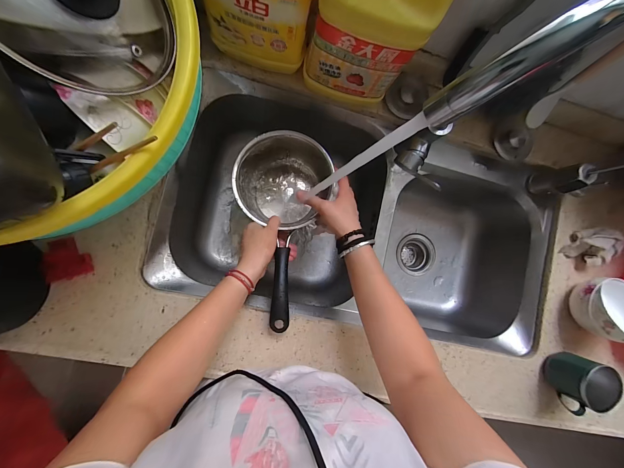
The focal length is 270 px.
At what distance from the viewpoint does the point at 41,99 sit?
23.9 centimetres

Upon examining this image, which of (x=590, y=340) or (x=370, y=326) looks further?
(x=590, y=340)

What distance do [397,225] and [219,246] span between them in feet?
1.478

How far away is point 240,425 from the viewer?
21.7 centimetres

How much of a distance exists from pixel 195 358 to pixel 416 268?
1.971ft

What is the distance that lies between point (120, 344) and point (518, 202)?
79.6 cm

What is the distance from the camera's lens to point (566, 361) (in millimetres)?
510

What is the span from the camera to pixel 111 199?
26.0cm

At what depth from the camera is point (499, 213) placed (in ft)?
2.086

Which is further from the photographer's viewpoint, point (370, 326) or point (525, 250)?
point (525, 250)

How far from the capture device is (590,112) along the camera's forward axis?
54.7 centimetres

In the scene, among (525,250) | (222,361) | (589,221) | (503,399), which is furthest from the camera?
(589,221)

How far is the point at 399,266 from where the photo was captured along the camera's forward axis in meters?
0.716

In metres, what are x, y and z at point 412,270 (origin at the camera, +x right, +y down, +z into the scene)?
(0.270, 0.099, 0.735)

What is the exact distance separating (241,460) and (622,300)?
70.4cm

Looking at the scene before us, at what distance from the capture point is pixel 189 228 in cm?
59.1

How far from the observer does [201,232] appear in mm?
614

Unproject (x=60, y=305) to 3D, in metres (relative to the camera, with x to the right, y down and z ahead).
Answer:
(-0.378, 0.108, 0.413)

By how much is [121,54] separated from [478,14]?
465 mm

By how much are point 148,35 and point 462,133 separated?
537 millimetres

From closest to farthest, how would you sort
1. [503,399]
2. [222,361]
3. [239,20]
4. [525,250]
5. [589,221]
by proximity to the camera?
[239,20] → [222,361] → [503,399] → [525,250] → [589,221]

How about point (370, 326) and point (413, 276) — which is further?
point (413, 276)

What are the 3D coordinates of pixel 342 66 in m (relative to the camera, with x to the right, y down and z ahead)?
(0.044, -0.242, 0.396)
